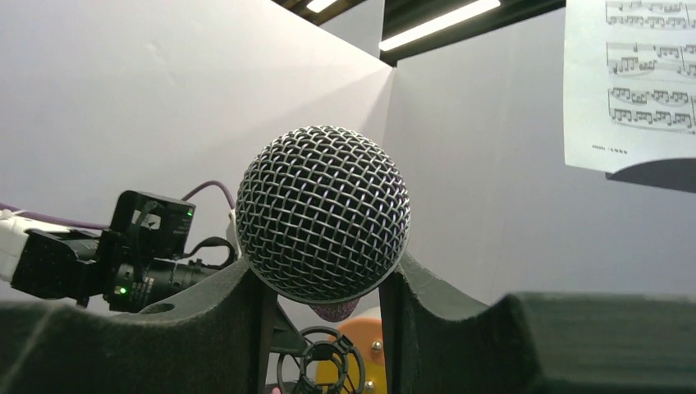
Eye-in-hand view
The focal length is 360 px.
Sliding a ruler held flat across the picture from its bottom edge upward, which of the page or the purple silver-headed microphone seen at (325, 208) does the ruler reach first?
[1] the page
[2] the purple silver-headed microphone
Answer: 2
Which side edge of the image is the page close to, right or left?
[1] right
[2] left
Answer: 1
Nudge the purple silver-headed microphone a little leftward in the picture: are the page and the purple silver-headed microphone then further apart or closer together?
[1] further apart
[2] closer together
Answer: 1
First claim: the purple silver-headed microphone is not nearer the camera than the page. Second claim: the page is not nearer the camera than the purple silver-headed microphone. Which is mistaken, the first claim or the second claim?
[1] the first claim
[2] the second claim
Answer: 1
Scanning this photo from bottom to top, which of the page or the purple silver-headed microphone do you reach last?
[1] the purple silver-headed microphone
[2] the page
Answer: 2
